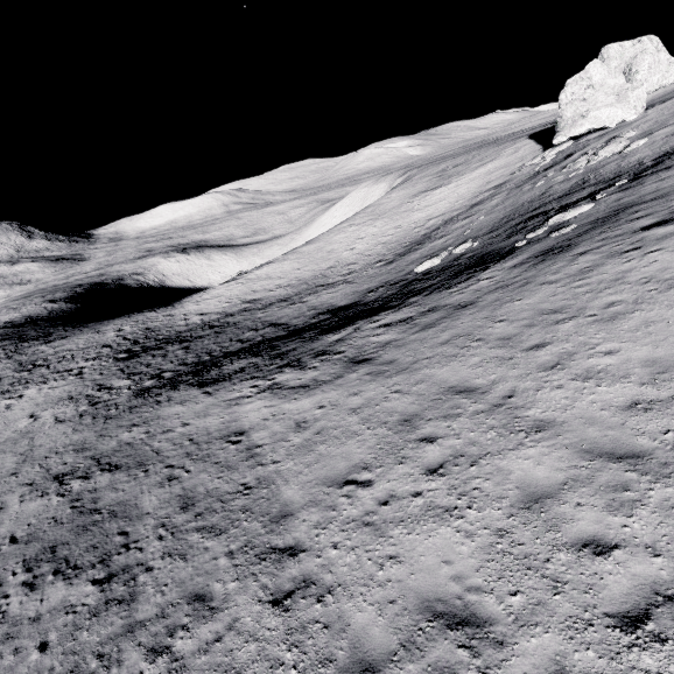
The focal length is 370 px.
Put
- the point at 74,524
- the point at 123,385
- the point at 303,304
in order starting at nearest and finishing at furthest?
the point at 74,524
the point at 123,385
the point at 303,304

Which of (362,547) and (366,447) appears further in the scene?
(366,447)

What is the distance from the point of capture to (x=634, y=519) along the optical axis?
19.4 ft

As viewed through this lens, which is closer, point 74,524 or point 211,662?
point 211,662

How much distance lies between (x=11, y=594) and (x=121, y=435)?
28.4 ft

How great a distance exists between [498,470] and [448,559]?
2145mm

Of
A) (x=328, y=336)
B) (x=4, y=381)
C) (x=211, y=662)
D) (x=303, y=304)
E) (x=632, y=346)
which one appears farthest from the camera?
(x=4, y=381)

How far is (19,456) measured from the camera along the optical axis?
2103cm

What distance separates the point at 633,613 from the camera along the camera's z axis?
16.3 feet

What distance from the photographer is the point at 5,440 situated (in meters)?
24.6

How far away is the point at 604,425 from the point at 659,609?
345 cm

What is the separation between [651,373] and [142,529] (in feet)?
46.5

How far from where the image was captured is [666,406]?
7.27 m

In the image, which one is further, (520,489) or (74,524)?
(74,524)

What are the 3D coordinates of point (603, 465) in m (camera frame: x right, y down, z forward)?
(4.98, 2.41, 6.87)

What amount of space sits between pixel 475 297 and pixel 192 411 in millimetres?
14447

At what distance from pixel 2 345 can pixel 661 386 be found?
7221 cm

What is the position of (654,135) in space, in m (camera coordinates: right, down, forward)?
(20.60, -13.02, 24.14)

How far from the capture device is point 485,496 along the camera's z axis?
7.41 meters

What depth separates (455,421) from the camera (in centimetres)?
962

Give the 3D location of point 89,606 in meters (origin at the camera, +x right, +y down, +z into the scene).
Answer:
(-6.24, 6.81, 9.38)

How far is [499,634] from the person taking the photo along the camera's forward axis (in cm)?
542

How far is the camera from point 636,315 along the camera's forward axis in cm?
970
